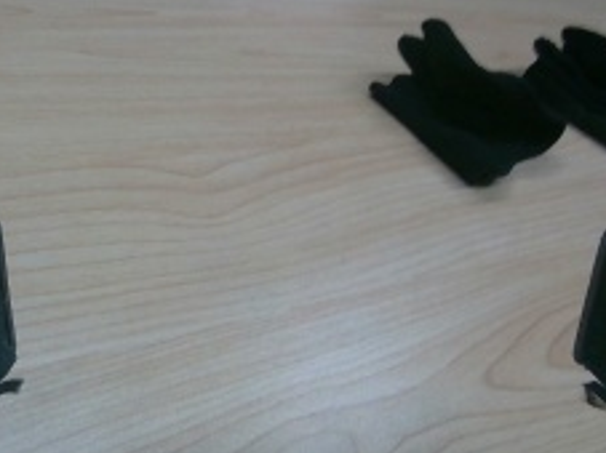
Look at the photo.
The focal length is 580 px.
camera-to-pixel (577, 78) distance (m): 0.37
camera-nearest of pixel (513, 11) and pixel (284, 227): pixel (284, 227)
depth at pixel (455, 107) (m): 0.30
range to pixel (116, 438) (m): 0.14
pixel (166, 139) camera depth (m): 0.24
